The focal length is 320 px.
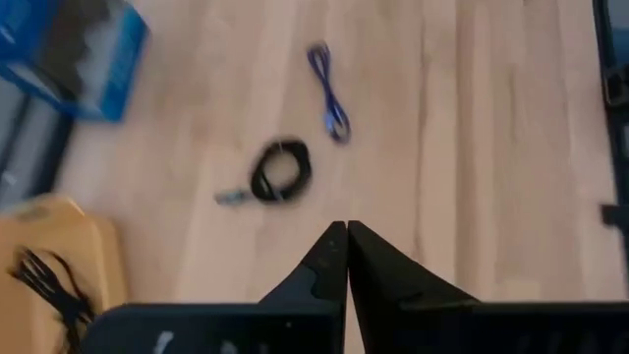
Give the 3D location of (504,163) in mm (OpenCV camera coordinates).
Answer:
(242, -21, 409)

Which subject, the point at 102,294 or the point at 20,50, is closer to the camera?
the point at 20,50

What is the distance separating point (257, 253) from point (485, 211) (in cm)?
28.9

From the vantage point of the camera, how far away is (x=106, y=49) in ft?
1.398

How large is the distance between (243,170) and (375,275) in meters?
0.378

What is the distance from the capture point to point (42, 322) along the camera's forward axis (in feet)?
1.266

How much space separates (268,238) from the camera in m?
0.402

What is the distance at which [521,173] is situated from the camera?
40.4 cm

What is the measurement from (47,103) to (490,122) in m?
0.632

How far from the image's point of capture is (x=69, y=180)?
1.440ft

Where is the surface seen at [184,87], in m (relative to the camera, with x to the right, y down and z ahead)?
(-0.195, -0.137, 0.466)

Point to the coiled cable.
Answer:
(282, 174)

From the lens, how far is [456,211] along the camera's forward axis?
39.7cm

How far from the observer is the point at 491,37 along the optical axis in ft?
1.498

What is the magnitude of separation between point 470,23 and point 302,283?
20.74 inches

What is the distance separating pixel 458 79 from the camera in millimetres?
443

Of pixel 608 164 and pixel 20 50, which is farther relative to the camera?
pixel 608 164

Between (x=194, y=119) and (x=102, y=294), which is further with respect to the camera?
(x=194, y=119)
